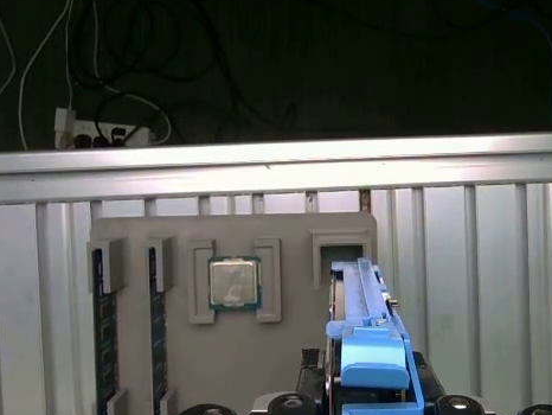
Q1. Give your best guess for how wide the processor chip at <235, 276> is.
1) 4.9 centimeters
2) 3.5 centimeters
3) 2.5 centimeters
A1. 2)

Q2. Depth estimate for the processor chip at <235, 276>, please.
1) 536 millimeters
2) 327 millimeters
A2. 2)

